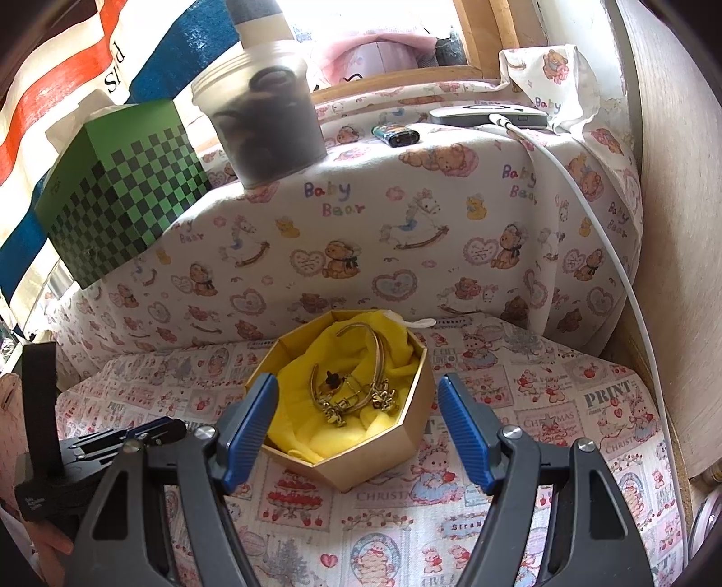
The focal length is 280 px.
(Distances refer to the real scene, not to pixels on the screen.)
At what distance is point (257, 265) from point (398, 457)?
0.579 ft

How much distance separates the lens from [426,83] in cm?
20.4

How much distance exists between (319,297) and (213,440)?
174mm

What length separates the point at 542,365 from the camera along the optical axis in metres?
0.183

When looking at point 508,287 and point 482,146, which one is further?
point 508,287

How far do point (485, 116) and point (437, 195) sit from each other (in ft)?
0.273

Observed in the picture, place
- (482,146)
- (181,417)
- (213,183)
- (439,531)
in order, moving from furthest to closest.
(213,183) → (181,417) → (482,146) → (439,531)

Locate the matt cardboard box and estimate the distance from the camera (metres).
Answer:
[388, 444], 0.128 metres

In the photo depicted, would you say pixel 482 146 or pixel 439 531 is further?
pixel 482 146

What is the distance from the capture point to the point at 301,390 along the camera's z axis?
193 millimetres

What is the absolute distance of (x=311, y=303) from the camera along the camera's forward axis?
0.783ft

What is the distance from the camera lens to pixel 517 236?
18.2cm

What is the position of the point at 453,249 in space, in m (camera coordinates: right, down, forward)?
(0.068, -0.040, 0.189)

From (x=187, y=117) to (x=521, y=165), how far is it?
1.061 feet

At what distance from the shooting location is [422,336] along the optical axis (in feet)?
0.734

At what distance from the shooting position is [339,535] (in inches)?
4.66

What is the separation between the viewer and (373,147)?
0.564ft

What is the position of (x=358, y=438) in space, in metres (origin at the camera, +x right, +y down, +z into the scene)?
(-0.001, 0.071, 0.135)
